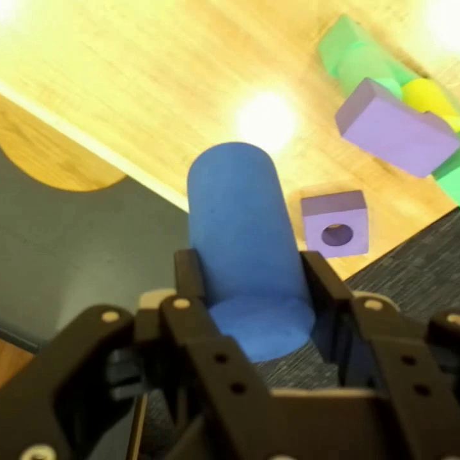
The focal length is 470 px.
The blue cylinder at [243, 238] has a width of 3.4 centimetres.
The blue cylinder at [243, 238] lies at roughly 15.5 centimetres from the camera.
